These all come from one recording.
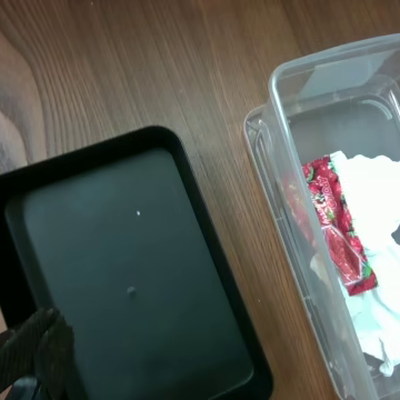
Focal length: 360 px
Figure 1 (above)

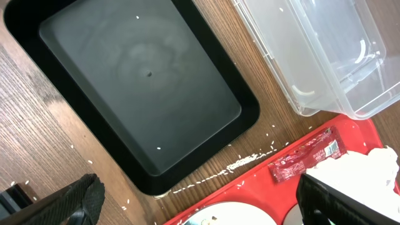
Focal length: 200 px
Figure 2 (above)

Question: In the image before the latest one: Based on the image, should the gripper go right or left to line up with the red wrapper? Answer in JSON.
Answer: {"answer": "right"}

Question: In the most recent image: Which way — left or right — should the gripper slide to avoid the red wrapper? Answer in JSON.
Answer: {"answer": "left"}

